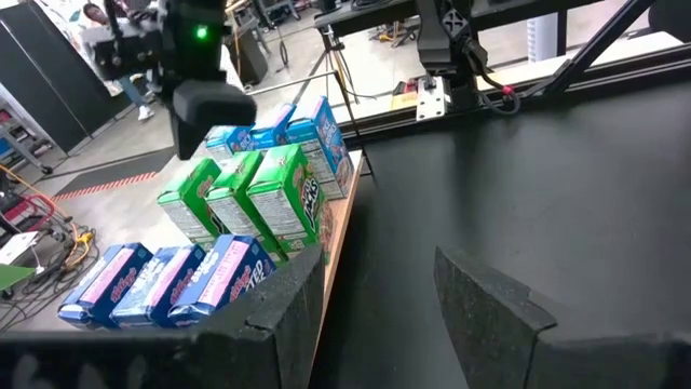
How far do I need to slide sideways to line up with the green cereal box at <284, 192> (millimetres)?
71 mm to the left

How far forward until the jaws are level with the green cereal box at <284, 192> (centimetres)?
Around 21.5 cm

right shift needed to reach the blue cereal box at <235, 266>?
Nope

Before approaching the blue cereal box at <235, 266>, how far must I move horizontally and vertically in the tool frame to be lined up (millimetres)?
93 mm to the left, 79 mm down

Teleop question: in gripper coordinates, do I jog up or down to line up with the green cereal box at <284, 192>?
Down

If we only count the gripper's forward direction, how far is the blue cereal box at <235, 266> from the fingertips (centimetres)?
Around 12.7 cm

